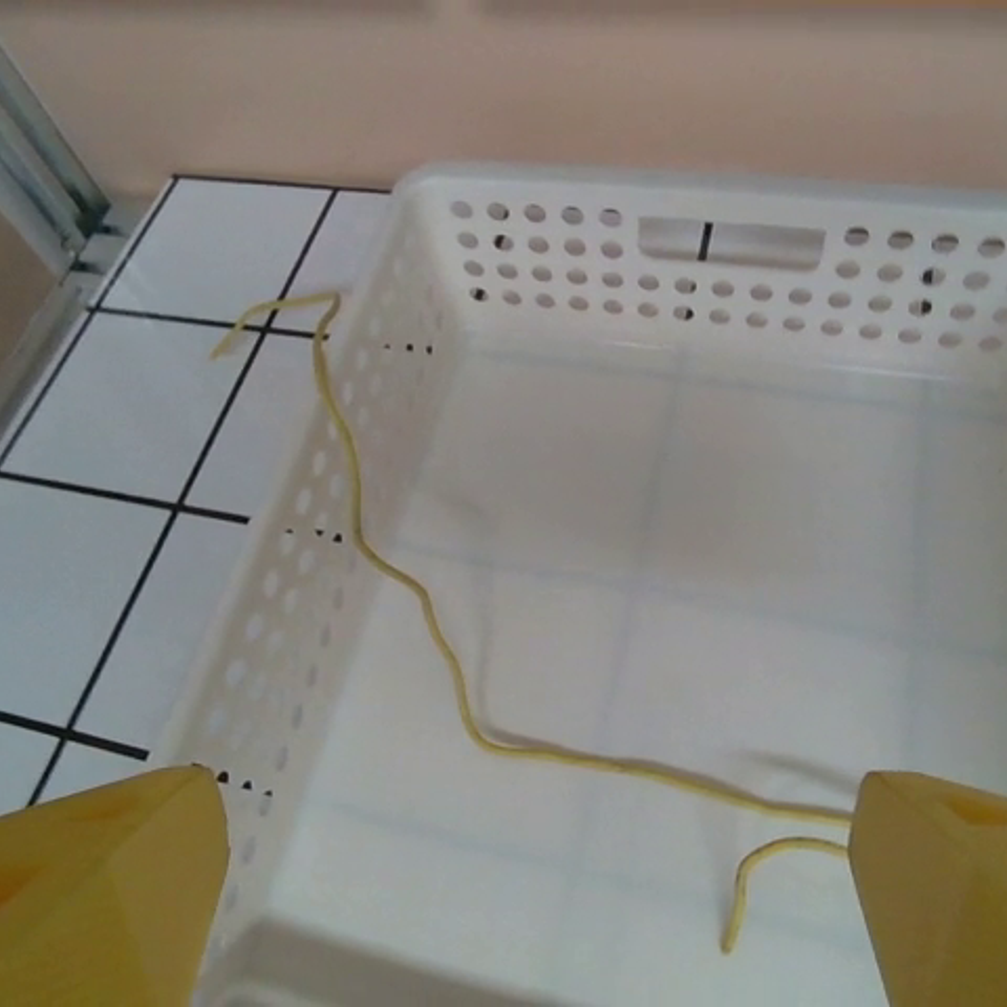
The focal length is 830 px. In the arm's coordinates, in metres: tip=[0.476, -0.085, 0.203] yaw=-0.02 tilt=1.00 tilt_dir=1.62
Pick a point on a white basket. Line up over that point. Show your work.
White basket: pixel (777, 487)
Where the gripper would land: (591, 927)
Gap right in the image ≈ 0.077 m
Gap up in the image ≈ 0.154 m
Image right, in the arm's axes = (cos(yaw), sin(yaw)) = (cos(-0.02), sin(-0.02)) = (1.000, -0.020)
Image up, in the arm's axes = (-sin(yaw), cos(yaw)) = (0.020, 1.000)
Move = gap right × image right + gap up × image up = 0.077 × (1.000, -0.020) + 0.154 × (0.020, 1.000) = (0.080, 0.152) m
Target = tip + move = (0.476, -0.085) + (0.080, 0.152) = (0.556, 0.067) m
Distance to move = √(0.080² + 0.152²) = 0.172 m
Lined up before moving (within 0.02 m)? 0.172 ≥ 0.02, so no
